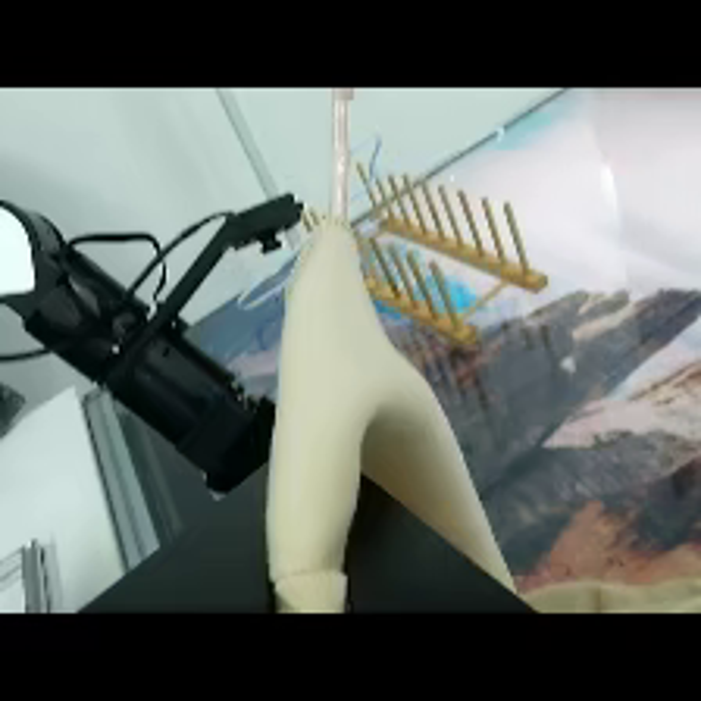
camera-to-surface at (442,273) distance (centimeters) = 96.5
camera-to-surface at (658,424) distance (centimeters) = 61.0
camera-to-surface at (449,305) distance (centimeters) = 87.5
camera-to-surface at (555,176) distance (centimeters) = 104.4
